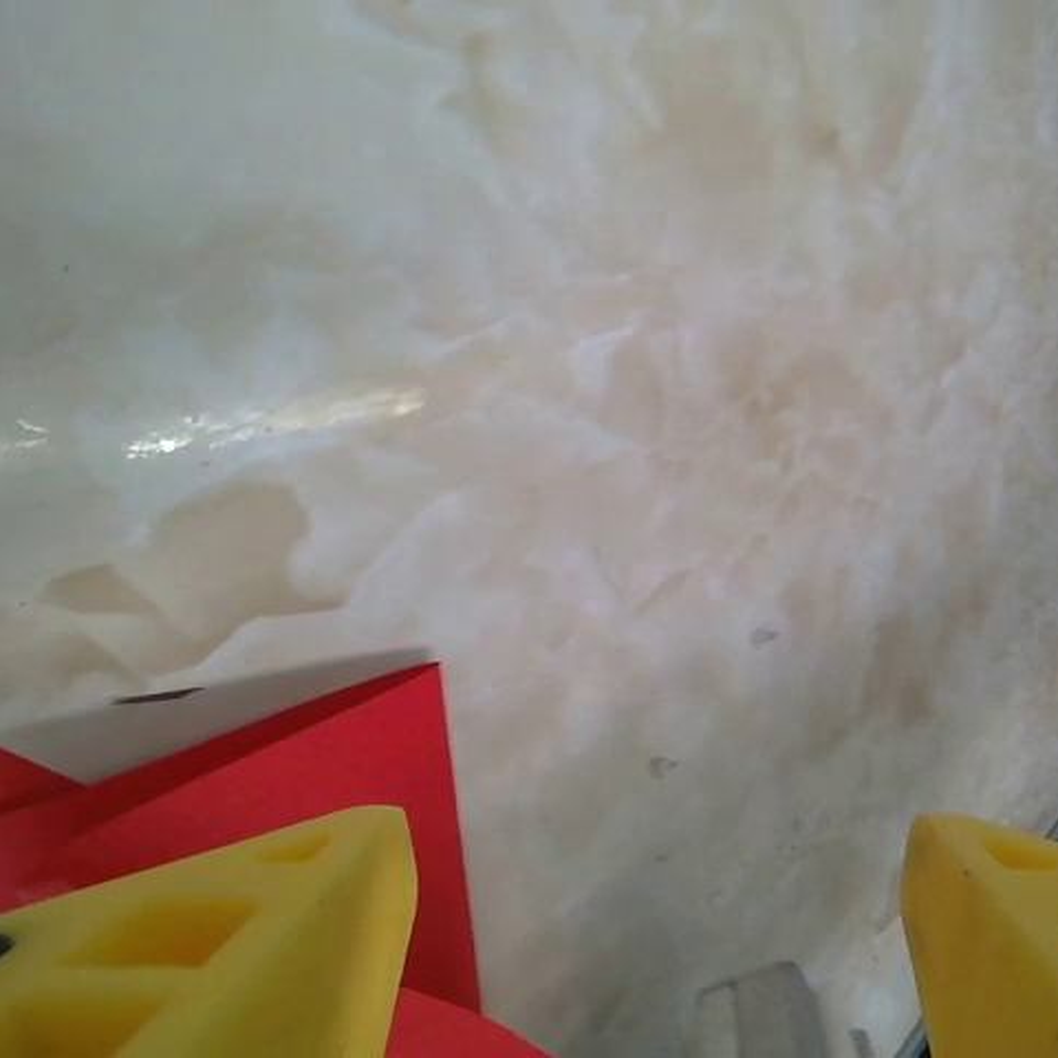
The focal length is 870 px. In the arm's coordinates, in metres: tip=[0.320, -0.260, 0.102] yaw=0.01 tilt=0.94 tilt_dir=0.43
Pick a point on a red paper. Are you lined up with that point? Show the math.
Red paper: at (382, 750)
Where the gripper would land, going straight down: (268, 697)
Gap right in the picture ≈ 0.021 m
Gap up in the picture ≈ -0.015 m
Picture right, in the arm's axes = (cos(yaw), sin(yaw)) = (cos(0.01), sin(0.01)) = (1.000, 0.010)
Picture up, in the arm's axes = (-sin(yaw), cos(yaw)) = (-0.010, 1.000)
Move = gap right × picture right + gap up × picture up = 0.021 × (1.000, 0.010) + (-0.015) × (-0.010, 1.000) = (0.021, -0.015) m
Target = tip + move = (0.320, -0.260) + (0.021, -0.015) = (0.341, -0.275) m
Distance to move = √(0.021² + (-0.015)²) = 0.026 m
Lined up (within 0.02 m)? 0.026 ≥ 0.02, so no
